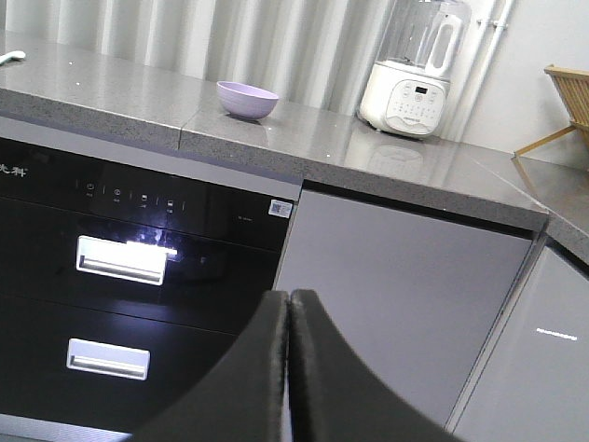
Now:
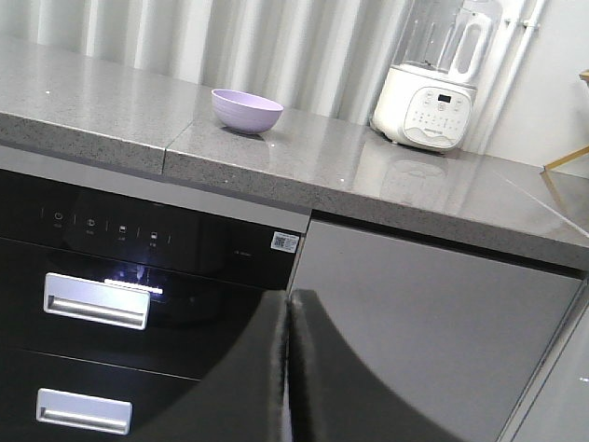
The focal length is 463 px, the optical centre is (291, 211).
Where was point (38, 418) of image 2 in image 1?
[68, 365]
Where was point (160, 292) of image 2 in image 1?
[175, 253]
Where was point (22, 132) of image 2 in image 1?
[63, 115]
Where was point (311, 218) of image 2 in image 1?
[303, 188]
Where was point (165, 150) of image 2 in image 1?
[181, 129]
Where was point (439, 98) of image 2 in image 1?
[416, 90]
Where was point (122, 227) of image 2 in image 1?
[144, 196]
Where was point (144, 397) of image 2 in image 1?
[161, 345]
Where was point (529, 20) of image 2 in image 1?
[499, 20]
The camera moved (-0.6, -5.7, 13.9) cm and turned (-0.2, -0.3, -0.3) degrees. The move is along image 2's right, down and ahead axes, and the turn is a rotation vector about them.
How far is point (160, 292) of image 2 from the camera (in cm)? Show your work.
Same point in image 1: (175, 253)
Lens distortion: small
Corrected for the turn = (175, 253) rotated by (0.2, 0.3, 0.3) degrees = (177, 251)
Shift in y = 251 - 292 = -41 px
Pixels from centre = 251 - 211 = 40 px
Depth = (focal length * move down - pixels from centre * move ahead) / shift = (463 * (-5.7) - 40 * 13.9) / (-41) = (-2639.1 - 556) / (-41) = -3195.1 / (-41) = 77.9 cm
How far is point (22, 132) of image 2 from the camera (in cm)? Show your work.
Same point in image 1: (63, 115)
Lens distortion: small
Corrected for the turn = (63, 115) rotated by (0.2, 0.3, 0.3) degrees = (66, 112)
Shift in x = 66 - 22 = 44 px
Pixels from centre = 66 - 291 = -225 px
Depth = (focal length * move right - pixels from centre * move ahead) / shift = (463 * (-0.6) - (-225) * 13.9) / 44 = (-277.8 - (-3127.5)) / 44 = 2849.7 / 44 = 64.8 cm
